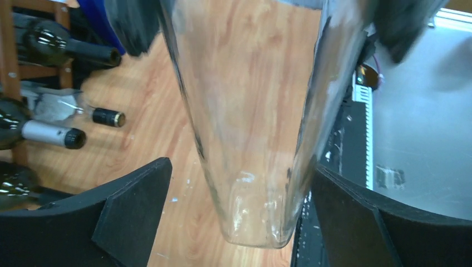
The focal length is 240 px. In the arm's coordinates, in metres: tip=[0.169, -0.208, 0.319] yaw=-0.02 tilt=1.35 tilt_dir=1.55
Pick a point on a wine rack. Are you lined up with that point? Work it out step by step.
Wine rack: at (14, 72)
Where the gripper would land, going straight down: (237, 226)
Error right in the picture ≈ -0.337 m
Error up in the picture ≈ 0.188 m
Picture right, in the arm's axes = (cos(yaw), sin(yaw)) = (cos(-0.02), sin(-0.02)) = (1.000, -0.020)
Picture up, in the arm's axes = (-sin(yaw), cos(yaw)) = (0.020, 1.000)
Move = error right × picture right + error up × picture up = -0.337 × (1.000, -0.020) + 0.188 × (0.020, 1.000) = (-0.333, 0.195) m
Target = tip + move = (0.169, -0.208) + (-0.333, 0.195) = (-0.164, -0.013) m
Distance to move = √((-0.333)² + 0.195²) = 0.386 m
Lined up (within 0.02 m)? 0.386 ≥ 0.02, so no
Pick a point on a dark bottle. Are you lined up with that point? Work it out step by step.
Dark bottle: at (21, 190)
Where the gripper would land, going straight down: (237, 226)
Error right in the picture ≈ -0.314 m
Error up in the picture ≈ 0.030 m
Picture right, in the arm's axes = (cos(yaw), sin(yaw)) = (cos(-0.02), sin(-0.02)) = (1.000, -0.020)
Picture up, in the arm's axes = (-sin(yaw), cos(yaw)) = (0.020, 1.000)
Move = error right × picture right + error up × picture up = -0.314 × (1.000, -0.020) + 0.030 × (0.020, 1.000) = (-0.313, 0.036) m
Target = tip + move = (0.169, -0.208) + (-0.313, 0.036) = (-0.144, -0.172) m
Distance to move = √((-0.313)² + 0.036²) = 0.315 m
Lined up (within 0.02 m)? 0.315 ≥ 0.02, so no
